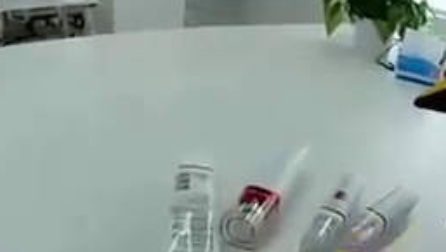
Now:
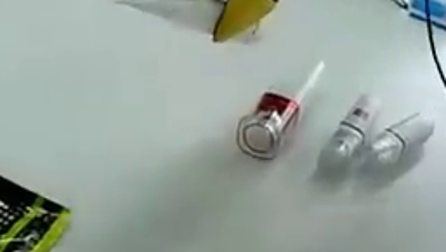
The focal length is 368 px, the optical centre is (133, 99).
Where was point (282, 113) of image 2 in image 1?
[262, 205]
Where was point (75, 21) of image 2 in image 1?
[68, 112]
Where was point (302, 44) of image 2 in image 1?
[288, 125]
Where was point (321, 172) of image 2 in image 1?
out of view
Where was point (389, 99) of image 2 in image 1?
[372, 174]
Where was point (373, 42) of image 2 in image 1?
[359, 114]
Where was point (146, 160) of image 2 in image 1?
out of view
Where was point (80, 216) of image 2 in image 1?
out of view
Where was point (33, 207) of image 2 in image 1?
out of view
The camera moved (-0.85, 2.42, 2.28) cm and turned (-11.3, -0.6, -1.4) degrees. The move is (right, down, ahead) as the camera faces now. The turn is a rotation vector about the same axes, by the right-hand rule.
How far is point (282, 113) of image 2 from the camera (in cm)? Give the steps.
Same point in image 1: (262, 205)
Lens distortion: too large to triangulate
Depth ≈ 29.5 cm
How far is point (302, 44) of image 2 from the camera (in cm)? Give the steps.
Same point in image 1: (288, 125)
Lens distortion: too large to triangulate
Depth ≈ 51.3 cm
